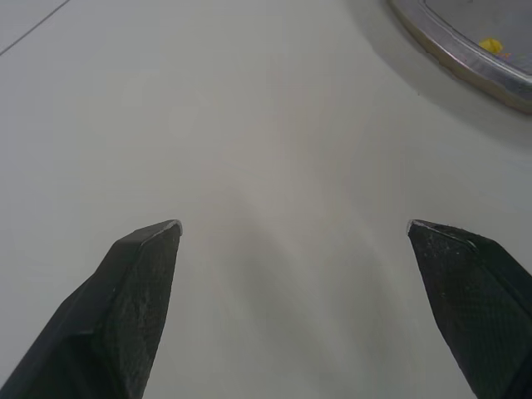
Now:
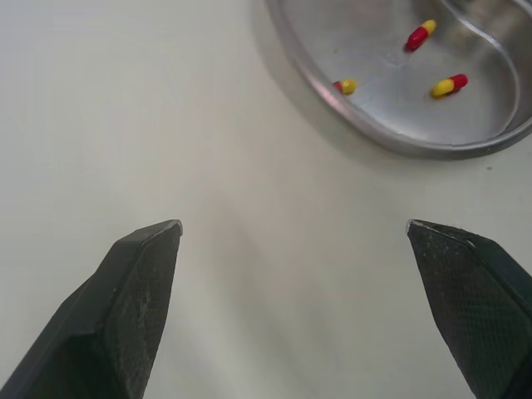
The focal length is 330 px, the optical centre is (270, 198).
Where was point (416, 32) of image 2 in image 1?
out of view
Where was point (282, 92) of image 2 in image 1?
[389, 76]
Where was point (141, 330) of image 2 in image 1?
on the gripper
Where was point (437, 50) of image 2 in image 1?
out of view
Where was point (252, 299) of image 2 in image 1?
[388, 345]
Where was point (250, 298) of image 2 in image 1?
[386, 343]
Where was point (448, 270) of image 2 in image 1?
on the gripper
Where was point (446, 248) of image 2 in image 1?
on the gripper
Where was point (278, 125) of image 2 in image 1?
[391, 117]
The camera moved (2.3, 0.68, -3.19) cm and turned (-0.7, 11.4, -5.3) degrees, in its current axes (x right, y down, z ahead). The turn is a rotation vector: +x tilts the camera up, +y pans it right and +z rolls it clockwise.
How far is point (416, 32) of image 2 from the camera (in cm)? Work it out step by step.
In image 1: out of view, so can't triangulate
Depth by eye ≈ 19.2 cm
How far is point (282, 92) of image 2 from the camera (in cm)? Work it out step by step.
In image 1: (389, 76)
Lens distortion: small
Corrected for the turn = (389, 76) rotated by (0.7, -11.4, 5.3) degrees = (330, 86)
Disparity in x = 330 − 282 = 48 px
Pixels from centre = 330 − 270 = 60 px
Depth = (focal length × move right − pixels from centre × move ahead) / disparity = (330 × 2.3 − 60 × (-3.19)) / 48 = (759 − (-191.4)) / 48 = 950.4 / 48 = 19.8 cm
